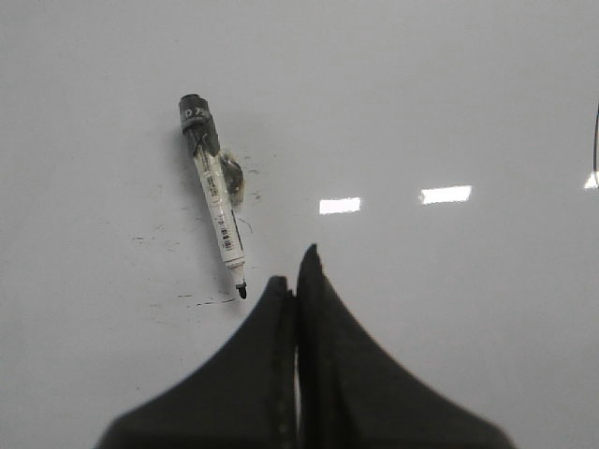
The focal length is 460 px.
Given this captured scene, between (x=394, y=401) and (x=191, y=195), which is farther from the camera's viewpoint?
(x=191, y=195)

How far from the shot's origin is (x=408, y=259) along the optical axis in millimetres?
320

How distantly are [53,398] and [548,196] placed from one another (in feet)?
1.196

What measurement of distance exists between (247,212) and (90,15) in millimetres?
183

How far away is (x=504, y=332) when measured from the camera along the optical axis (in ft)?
1.035

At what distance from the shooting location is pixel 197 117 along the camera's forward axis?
29.8 cm

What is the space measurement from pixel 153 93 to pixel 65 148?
0.072 metres

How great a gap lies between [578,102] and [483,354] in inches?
7.56

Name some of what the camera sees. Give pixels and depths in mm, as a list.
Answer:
- uncapped marker [213,194]: 298 mm

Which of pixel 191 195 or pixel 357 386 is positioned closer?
pixel 357 386

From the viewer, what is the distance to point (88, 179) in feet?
1.061

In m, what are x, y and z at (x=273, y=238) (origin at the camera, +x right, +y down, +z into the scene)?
(-0.019, 0.025, 0.321)

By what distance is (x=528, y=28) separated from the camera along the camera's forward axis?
336mm

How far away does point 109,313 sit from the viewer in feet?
1.029

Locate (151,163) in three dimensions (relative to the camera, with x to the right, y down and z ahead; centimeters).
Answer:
(-10.5, -2.9, 32.5)

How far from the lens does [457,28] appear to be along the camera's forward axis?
13.23 inches

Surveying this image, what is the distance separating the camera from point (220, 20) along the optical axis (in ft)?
1.100
